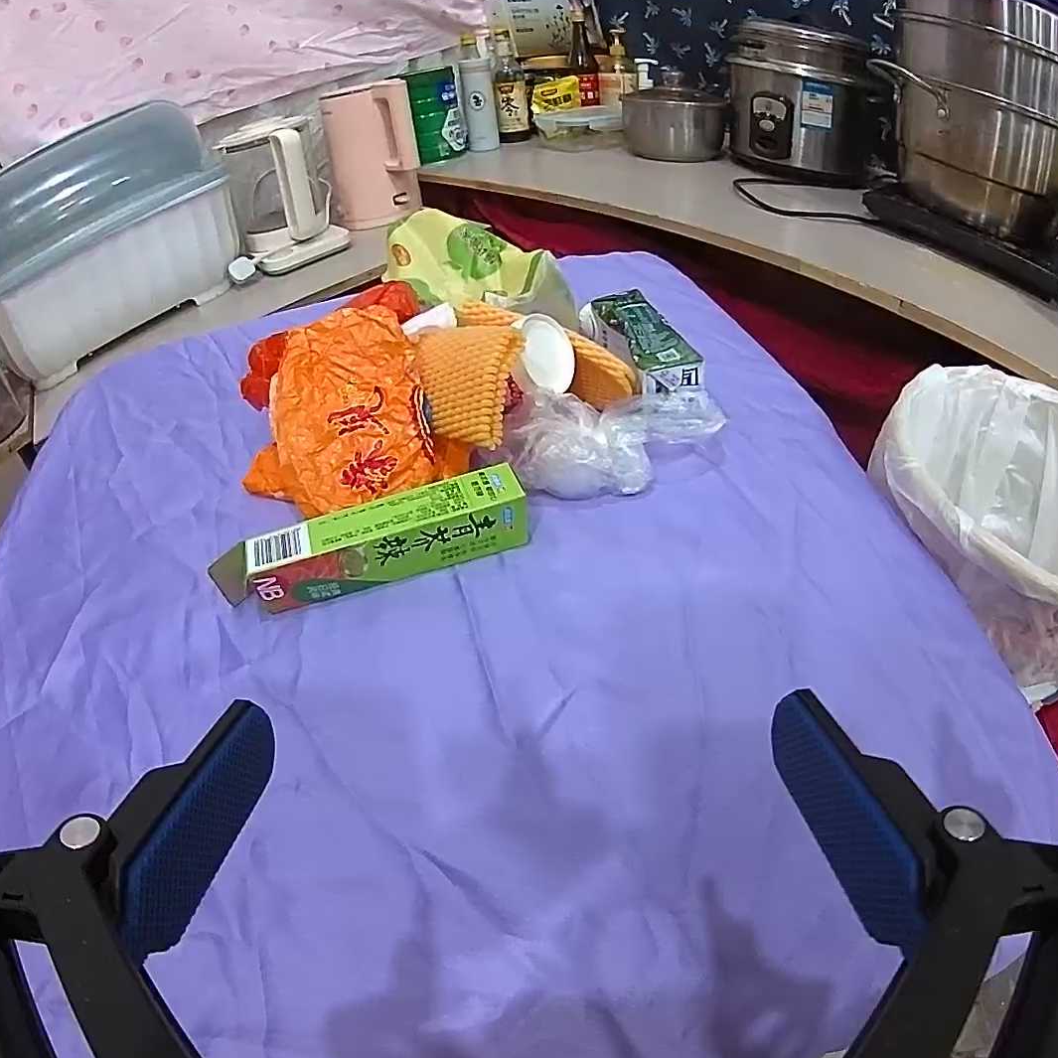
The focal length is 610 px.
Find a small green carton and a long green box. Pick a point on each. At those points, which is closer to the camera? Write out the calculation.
Small green carton: pixel (644, 341), depth: about 39.6 cm
Long green box: pixel (376, 553), depth: about 30.2 cm
Compare the depths: 30.2 < 39.6
Answer: long green box
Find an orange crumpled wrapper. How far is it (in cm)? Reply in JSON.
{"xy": [346, 411], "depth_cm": 33.9}
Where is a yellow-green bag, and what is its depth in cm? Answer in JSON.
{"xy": [475, 257], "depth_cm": 46.6}
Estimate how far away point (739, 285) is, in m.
0.697
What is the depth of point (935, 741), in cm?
23.0
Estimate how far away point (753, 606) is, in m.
0.298
